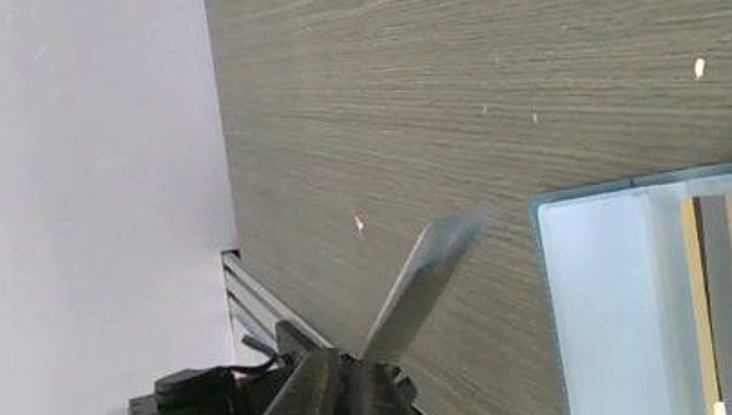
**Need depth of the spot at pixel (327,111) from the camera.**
~500 millimetres

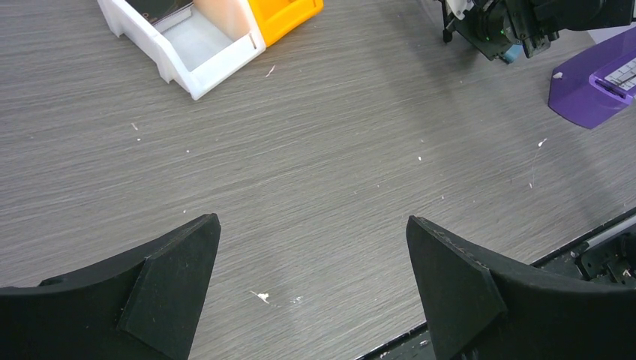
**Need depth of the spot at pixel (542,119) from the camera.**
~542 millimetres

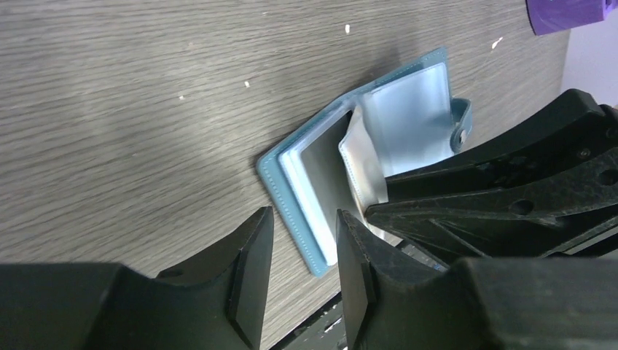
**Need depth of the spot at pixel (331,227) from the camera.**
~211 millimetres

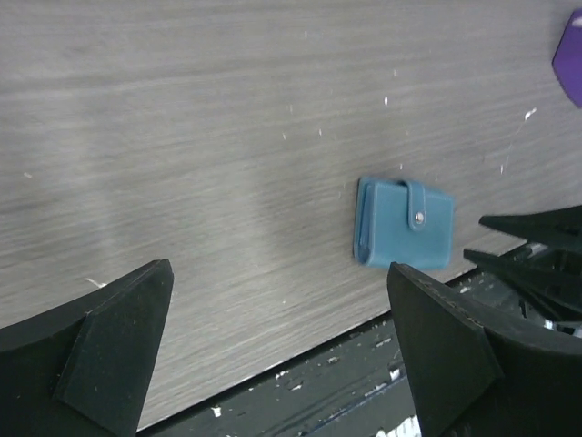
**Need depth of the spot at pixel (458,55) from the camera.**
~408 millimetres

